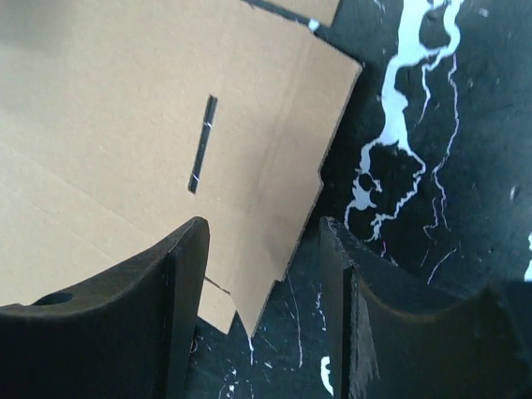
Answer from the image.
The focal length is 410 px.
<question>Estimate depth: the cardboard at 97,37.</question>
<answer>~0.191m</answer>
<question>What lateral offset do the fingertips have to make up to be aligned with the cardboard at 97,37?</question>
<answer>Left by 0.078m</answer>
